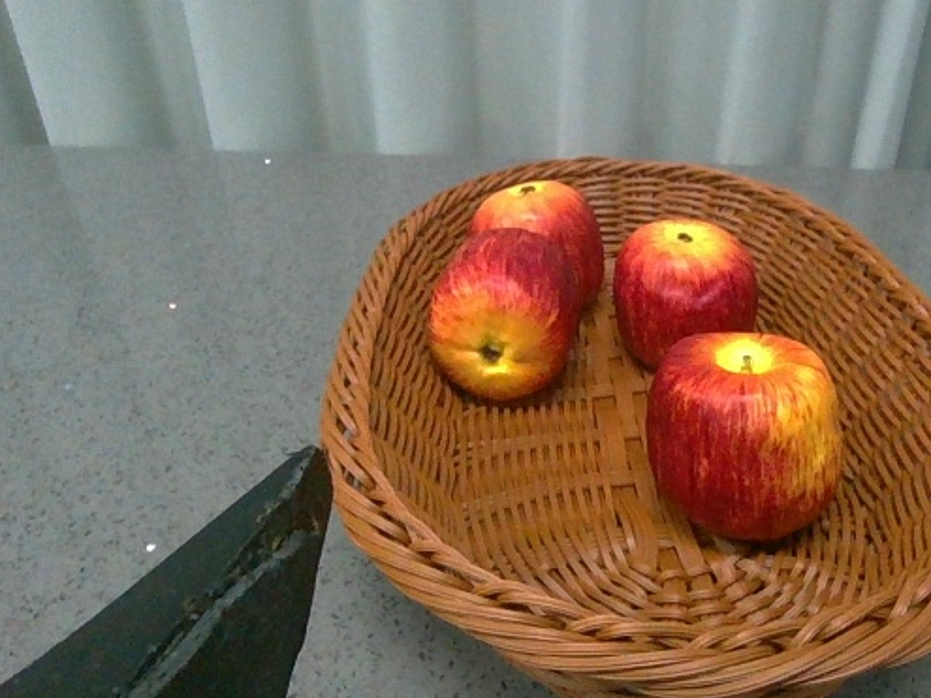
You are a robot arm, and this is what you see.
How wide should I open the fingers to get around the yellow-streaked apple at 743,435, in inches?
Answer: 2.5 in
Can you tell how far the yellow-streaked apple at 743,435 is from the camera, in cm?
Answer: 23.6 cm
